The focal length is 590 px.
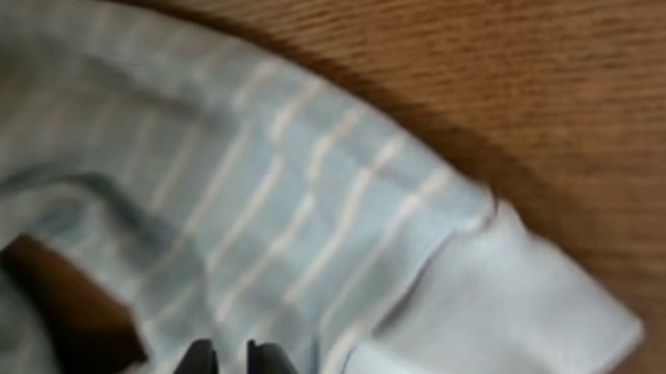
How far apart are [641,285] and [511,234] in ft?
0.08

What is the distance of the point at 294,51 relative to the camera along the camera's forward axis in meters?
0.13

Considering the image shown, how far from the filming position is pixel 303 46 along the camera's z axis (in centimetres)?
12.5

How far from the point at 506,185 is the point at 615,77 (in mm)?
27

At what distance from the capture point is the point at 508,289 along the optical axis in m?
0.12

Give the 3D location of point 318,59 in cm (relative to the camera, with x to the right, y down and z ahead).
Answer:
(-0.3, -2.7, 12.5)

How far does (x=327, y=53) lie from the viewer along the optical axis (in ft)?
0.41

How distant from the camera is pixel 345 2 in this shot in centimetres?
12.1

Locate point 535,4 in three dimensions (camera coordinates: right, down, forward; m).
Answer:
(0.037, -0.034, 0.114)

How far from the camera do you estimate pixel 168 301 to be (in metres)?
0.14

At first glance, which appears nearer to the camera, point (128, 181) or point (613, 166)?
point (613, 166)

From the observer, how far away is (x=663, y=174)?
0.379 feet

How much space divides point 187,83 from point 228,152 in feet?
0.06

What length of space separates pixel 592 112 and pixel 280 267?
70 millimetres

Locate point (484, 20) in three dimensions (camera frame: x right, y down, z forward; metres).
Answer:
(0.028, -0.032, 0.116)

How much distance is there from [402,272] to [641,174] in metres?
0.05

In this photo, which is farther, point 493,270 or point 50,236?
point 50,236

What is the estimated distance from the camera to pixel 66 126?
5.51 inches

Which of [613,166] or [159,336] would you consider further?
[159,336]

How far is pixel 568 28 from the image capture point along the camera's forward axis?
4.46 inches

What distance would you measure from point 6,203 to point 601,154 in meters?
0.14
